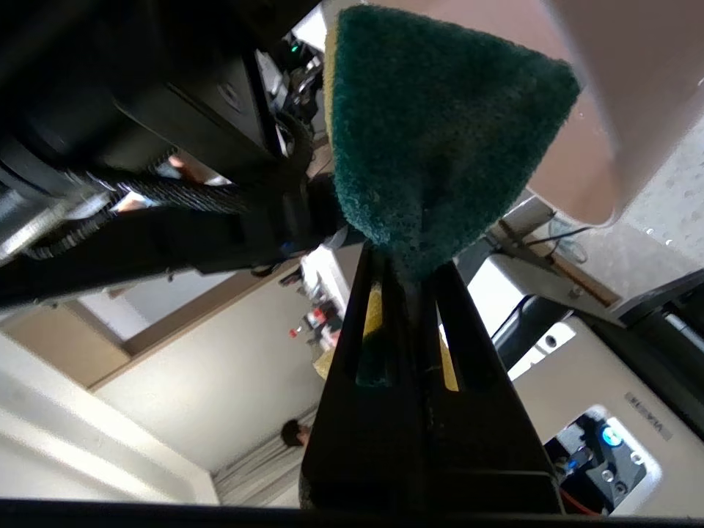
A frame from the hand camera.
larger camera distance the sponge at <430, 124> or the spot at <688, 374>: The spot at <688, 374>.
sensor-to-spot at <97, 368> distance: 3517 mm.
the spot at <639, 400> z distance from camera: 353 mm.
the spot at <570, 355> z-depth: 372 mm.
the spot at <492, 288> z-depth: 437 mm.
